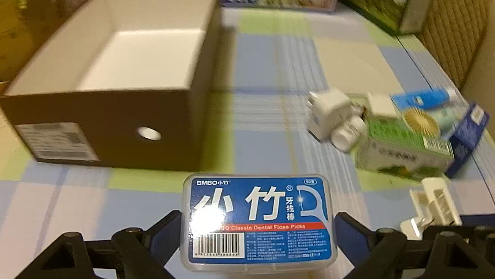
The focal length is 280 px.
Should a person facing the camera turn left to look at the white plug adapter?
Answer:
yes
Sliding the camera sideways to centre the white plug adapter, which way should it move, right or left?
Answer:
right
